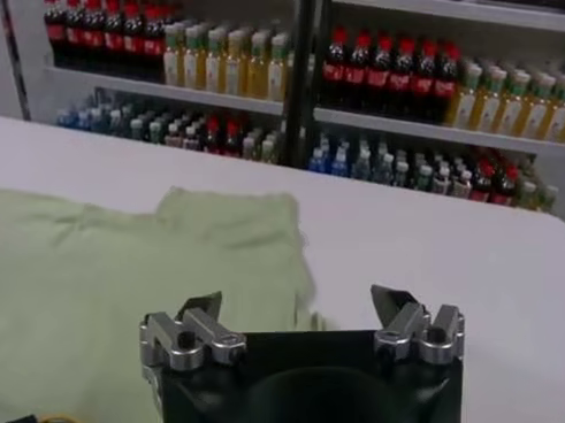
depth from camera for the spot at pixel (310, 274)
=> It's roughly 40.4 centimetres from the lens.
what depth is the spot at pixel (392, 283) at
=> 40.4 centimetres, roughly.
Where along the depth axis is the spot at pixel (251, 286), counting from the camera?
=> It's about 37.9 centimetres away.
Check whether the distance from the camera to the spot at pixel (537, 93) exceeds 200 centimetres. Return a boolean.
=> False
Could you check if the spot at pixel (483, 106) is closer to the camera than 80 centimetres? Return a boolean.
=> False
